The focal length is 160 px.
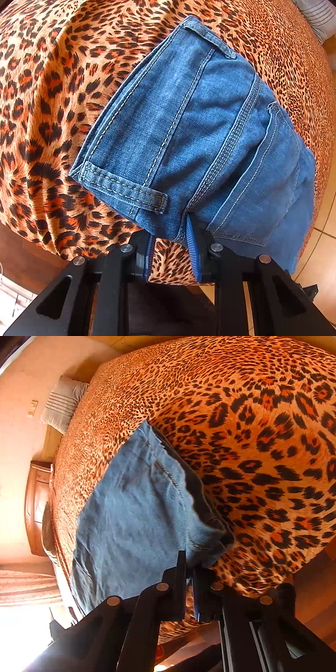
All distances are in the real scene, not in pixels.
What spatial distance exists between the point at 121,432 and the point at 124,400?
0.107 metres

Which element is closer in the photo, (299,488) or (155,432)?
(299,488)

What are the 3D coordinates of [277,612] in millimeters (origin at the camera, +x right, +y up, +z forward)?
(49, -50, 47)

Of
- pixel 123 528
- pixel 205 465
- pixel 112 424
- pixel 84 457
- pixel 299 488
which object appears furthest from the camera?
pixel 84 457

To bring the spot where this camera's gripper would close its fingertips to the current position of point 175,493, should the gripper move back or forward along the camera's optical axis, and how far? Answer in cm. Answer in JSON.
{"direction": "forward", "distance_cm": 4.1}

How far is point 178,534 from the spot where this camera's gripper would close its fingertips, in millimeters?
38

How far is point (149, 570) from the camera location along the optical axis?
0.186 meters

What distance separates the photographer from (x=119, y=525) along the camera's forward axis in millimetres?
236

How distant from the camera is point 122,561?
22.3cm

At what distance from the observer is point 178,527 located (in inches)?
6.37

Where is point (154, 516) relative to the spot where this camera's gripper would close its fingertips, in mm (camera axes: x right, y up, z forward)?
(-32, 29, 60)

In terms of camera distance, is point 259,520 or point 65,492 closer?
point 259,520

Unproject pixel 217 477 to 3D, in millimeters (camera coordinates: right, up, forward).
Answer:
(47, 25, 145)

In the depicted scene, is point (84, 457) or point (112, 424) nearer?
point (112, 424)

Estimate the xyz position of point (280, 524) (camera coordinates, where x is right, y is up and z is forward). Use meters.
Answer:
(0.090, -0.016, 0.104)

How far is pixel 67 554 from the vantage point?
585mm

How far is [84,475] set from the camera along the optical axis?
0.423 metres

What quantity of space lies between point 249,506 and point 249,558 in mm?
47

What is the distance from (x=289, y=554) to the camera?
3.80 inches

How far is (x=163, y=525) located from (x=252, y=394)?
0.176 meters

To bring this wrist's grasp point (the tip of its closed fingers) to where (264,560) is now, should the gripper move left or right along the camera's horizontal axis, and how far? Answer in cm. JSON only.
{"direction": "right", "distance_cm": 6.6}

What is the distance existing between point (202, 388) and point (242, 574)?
0.735 ft

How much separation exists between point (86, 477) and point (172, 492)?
0.338 m

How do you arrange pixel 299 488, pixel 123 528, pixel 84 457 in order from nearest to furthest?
pixel 299 488 < pixel 123 528 < pixel 84 457

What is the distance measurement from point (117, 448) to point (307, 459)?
0.996 ft

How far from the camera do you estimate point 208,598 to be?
72 mm

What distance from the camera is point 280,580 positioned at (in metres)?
0.100
